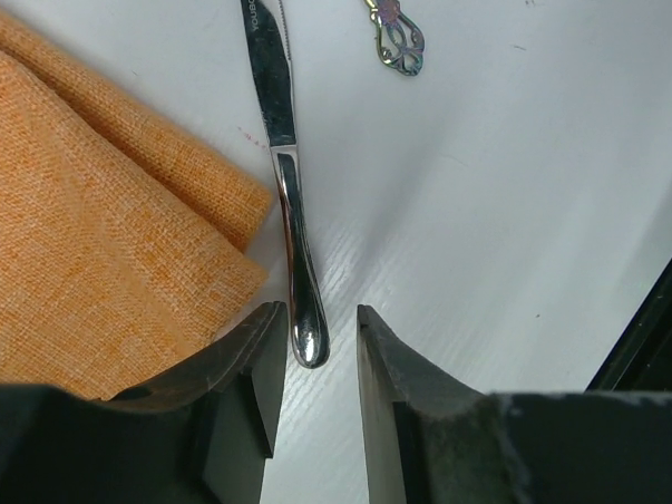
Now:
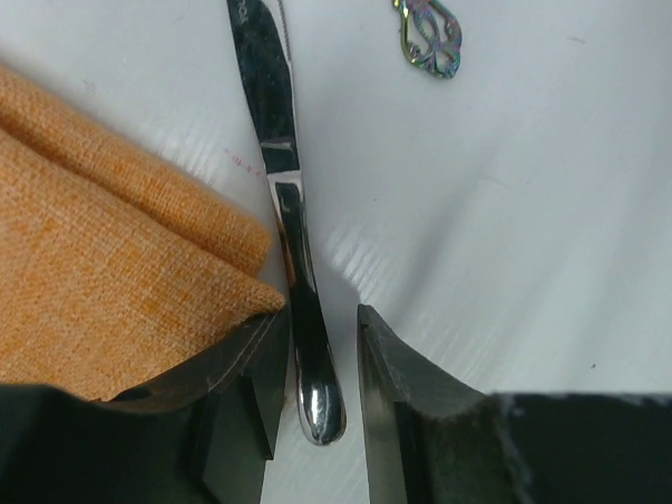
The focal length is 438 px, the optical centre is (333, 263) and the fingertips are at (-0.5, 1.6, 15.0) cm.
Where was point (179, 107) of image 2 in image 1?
[205, 93]
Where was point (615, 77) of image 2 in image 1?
[550, 77]
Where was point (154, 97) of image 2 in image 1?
[186, 85]
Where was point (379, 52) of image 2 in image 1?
[359, 55]
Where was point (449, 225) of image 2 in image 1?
[416, 193]
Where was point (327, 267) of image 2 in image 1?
[317, 223]
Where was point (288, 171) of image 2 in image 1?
[287, 145]
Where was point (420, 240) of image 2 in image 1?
[392, 204]
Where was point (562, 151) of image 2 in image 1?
[508, 136]
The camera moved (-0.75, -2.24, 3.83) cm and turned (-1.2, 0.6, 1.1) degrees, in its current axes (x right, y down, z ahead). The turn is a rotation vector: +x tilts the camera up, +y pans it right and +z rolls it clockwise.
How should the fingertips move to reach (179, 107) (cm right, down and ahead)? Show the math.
In image 1: (205, 93)
Lens distortion: small
Corrected for the turn = (205, 93) rotated by (1.2, -0.6, -1.1) degrees = (196, 84)
Disparity in y = 84 - 107 = -23 px
Pixels from centre = 84 - 263 = -179 px
Depth = (focal length × move down - pixels from centre × move ahead) / disparity = (438 × (-2.24) - (-179) × 3.83) / (-23) = (-981.12 - (-685.57)) / (-23) = -295.55 / (-23) = 12.8 cm
Right of the camera = (x - centre x) × depth / focal length = (179 - 333) × 12.8 / 438 = -4.5 cm
Down from the camera = (y - centre y) × depth / focal length = (107 - 263) × 12.8 / 438 = -4.6 cm
Offset = (right, down, depth) - fingertips = (-4.5, -4.6, 12.8) - (-0.5, 1.6, 15.0) = (-4.0, -6.2, -2.2) cm
Between the fingers? no
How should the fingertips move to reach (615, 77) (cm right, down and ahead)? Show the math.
In image 1: (550, 77)
Lens distortion: small
Corrected for the turn = (550, 77) rotated by (1.2, -0.6, -1.1) degrees = (543, 63)
Disparity in x = 543 - 615 = -72 px
Pixels from centre = 543 - 333 = 210 px
Depth = (focal length × move right - pixels from centre × move ahead) / disparity = (438 × (-0.75) - 210 × 3.83) / (-72) = (-328.5 - 804.3) / (-72) = -1132.8 / (-72) = 15.7 cm
Right of the camera ≈ 10.3 cm
Down from the camera ≈ -6.8 cm
Offset = (right, down, depth) - fingertips = (10.3, -6.8, 15.7) - (-0.5, 1.6, 15.0) = (10.8, -8.4, 0.7) cm
Between the fingers? no
